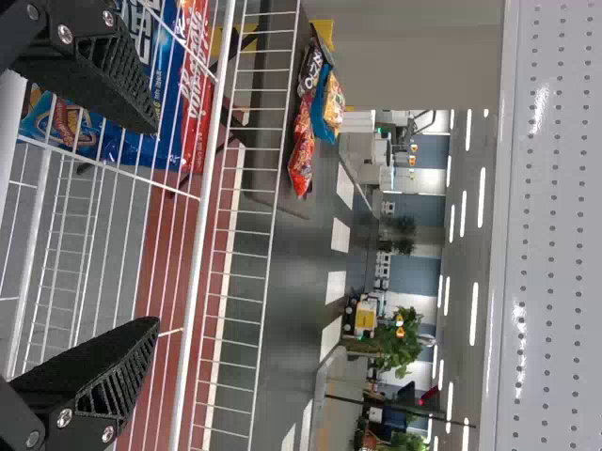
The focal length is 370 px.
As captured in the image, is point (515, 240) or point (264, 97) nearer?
point (515, 240)

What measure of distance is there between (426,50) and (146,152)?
157.3 centimetres

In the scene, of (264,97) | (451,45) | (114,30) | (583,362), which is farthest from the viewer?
(451,45)

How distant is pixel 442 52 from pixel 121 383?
184.7 centimetres

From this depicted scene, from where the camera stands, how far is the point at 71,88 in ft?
0.412

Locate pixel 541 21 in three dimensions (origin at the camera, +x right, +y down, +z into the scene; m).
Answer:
(0.252, -0.217, 0.393)

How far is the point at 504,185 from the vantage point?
1.239ft

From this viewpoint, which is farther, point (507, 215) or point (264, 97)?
point (264, 97)

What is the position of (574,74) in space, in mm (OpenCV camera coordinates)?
(276, -153, 377)

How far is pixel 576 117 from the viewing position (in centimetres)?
37.1

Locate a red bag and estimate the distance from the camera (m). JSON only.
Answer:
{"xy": [301, 155], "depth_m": 1.289}

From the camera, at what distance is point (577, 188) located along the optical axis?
0.363 metres

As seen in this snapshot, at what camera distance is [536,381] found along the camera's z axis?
0.353m

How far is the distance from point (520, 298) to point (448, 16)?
1.486 meters

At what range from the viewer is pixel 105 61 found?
0.124m

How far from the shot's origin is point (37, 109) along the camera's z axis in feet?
1.280

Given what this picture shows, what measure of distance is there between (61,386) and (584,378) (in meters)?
0.419

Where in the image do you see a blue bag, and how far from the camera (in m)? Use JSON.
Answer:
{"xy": [320, 101], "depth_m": 1.453}

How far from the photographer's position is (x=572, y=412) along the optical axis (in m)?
0.347
